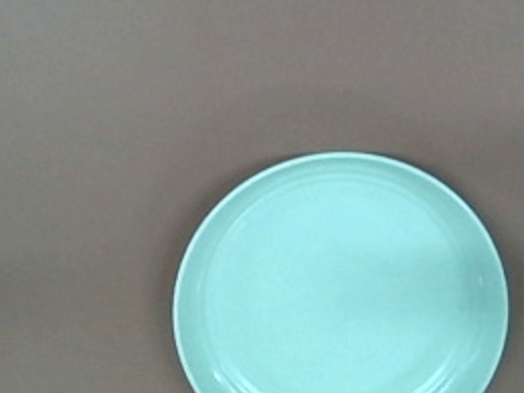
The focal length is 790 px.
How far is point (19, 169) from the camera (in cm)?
46.7
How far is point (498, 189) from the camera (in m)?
0.476
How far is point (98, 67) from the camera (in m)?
0.457
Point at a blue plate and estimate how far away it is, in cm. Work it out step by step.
Pixel: (340, 304)
Edges: (175, 310), (506, 310)
Size in the image = 506 - 175 = 331 px
Actual size ≈ 19.7 cm
Distance = focal length * actual size / size in the image = 790 * 19.7 / 331 = 47.0 cm
